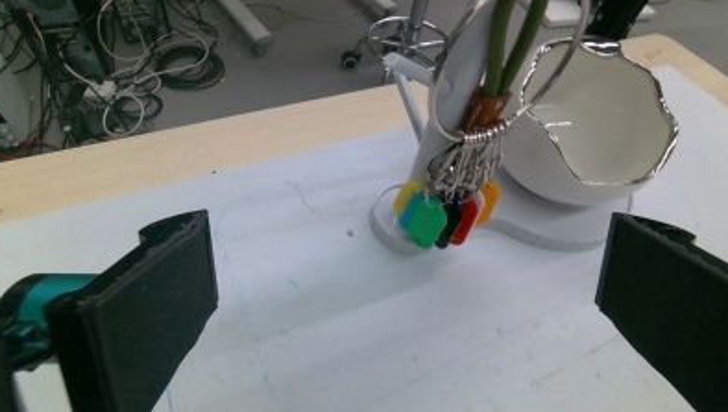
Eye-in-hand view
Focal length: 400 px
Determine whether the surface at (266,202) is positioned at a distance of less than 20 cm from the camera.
no
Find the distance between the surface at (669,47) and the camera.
about 60.8 cm
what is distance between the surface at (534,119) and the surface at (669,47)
about 51.5 cm
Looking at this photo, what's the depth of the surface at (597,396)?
about 26.2 cm
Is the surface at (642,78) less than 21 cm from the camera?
no
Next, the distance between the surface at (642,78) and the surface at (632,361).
about 21.6 cm
